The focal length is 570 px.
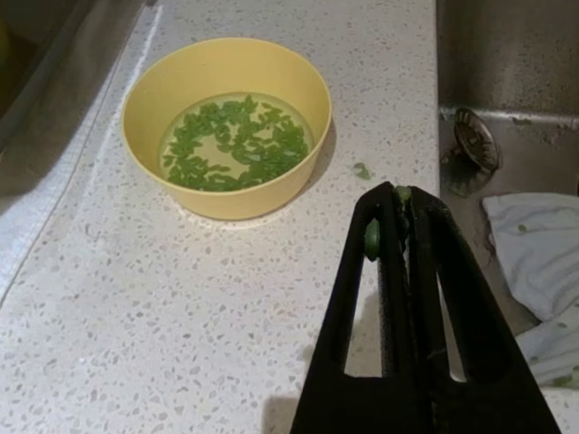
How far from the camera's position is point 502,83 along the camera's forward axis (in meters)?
0.550

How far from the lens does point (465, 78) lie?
553mm

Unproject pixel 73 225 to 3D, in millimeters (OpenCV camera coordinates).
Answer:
(-133, 6, 370)

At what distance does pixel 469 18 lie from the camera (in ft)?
1.647

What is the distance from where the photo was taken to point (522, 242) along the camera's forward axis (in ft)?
1.612

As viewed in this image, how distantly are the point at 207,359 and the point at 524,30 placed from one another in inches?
15.90

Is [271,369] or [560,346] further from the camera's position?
[560,346]

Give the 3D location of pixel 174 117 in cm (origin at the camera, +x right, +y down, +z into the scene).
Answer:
(-7.2, -6.4, 37.7)

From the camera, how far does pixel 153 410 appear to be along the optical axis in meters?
0.300

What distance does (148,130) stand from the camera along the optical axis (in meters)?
0.366

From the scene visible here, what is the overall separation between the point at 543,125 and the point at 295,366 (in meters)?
0.405

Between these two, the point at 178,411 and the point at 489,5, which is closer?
the point at 178,411

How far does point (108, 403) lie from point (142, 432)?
0.083 ft

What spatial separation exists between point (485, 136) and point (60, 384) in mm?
436

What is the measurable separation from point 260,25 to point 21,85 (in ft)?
0.539

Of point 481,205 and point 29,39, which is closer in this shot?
point 29,39

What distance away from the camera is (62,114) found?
40.7 cm

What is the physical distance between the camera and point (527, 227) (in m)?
0.497

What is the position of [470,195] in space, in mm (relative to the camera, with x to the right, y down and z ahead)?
(174, -21, 534)

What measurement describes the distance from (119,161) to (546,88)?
1.333 ft

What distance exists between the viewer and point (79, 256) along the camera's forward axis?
0.357m
